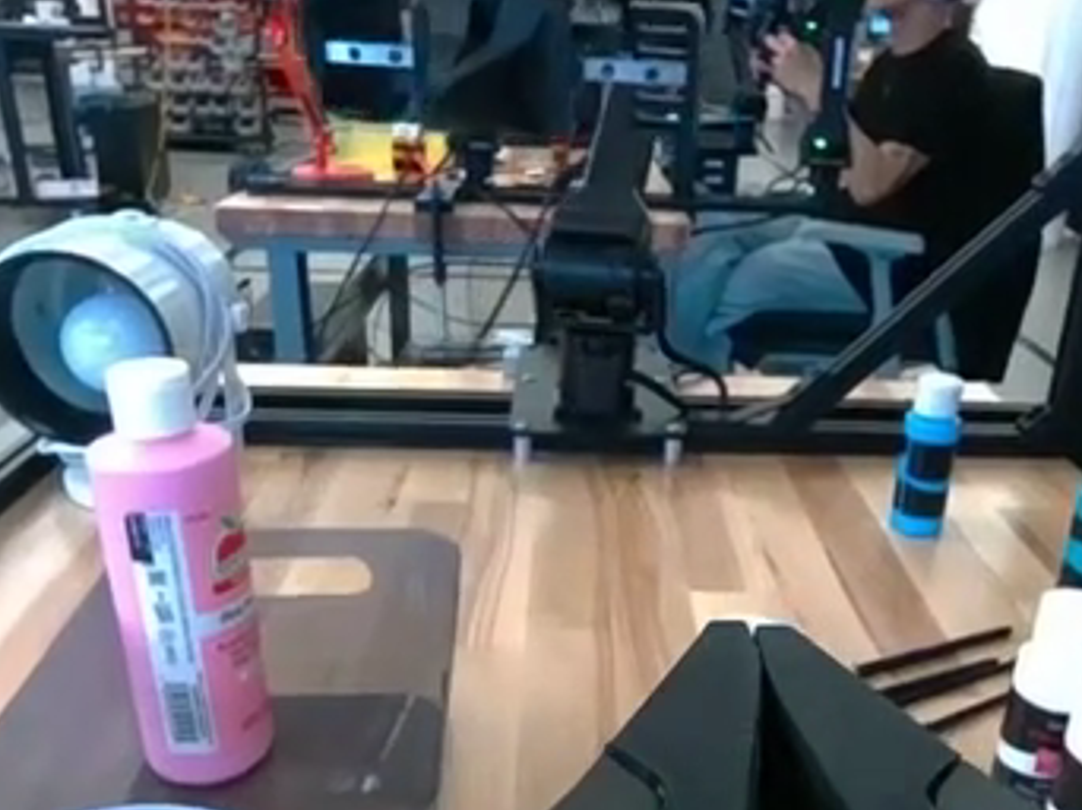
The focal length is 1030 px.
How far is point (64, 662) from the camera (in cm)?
48.2
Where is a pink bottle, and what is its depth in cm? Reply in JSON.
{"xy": [162, 460], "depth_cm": 35.6}
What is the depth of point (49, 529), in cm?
60.8
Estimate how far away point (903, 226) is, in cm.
207.7
